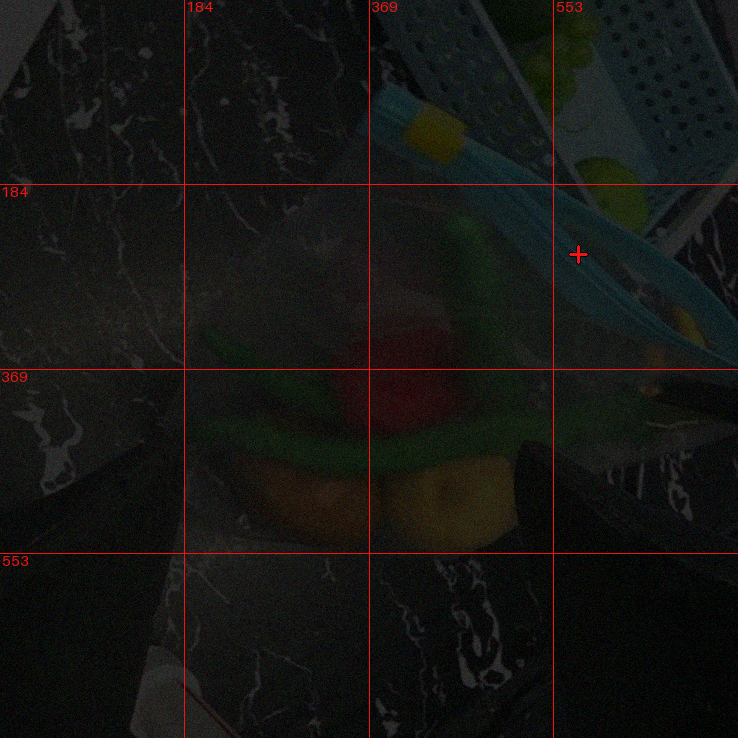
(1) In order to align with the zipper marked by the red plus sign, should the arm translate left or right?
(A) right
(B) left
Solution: (A) right
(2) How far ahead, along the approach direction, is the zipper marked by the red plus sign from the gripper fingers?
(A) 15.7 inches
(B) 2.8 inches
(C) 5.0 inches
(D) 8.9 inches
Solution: (B) 2.8 inches
